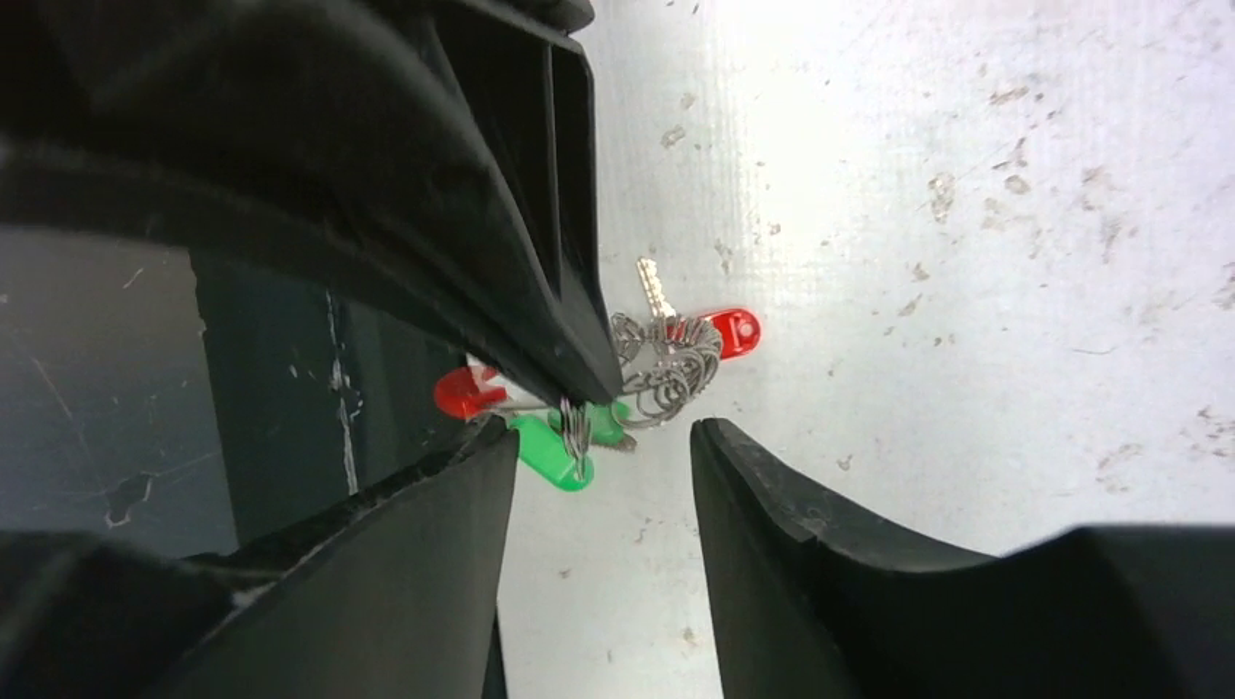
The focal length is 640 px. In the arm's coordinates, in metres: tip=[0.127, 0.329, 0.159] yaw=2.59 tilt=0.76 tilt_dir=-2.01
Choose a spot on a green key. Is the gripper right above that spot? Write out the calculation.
Green key: at (542, 447)
Spot straight below the gripper: (637, 348)
Gap right in the picture: about -0.046 m
Gap up in the picture: about -0.049 m
Picture right, in the arm's axes = (cos(yaw), sin(yaw)) = (cos(2.59), sin(2.59)) = (-0.852, 0.524)
Picture up, in the arm's axes = (-sin(yaw), cos(yaw)) = (-0.524, -0.852)
Move = gap right * picture right + gap up * picture up = -0.046 * (-0.852, 0.524) + (-0.049) * (-0.524, -0.852) = (0.065, 0.018) m
Goal = tip + move = (0.127, 0.329) + (0.065, 0.018) = (0.192, 0.347) m
Length of the move = sqrt(0.065^2 + 0.018^2) = 0.067 m
Lined up (within 0.02 m)? 0.067 >= 0.02, so no
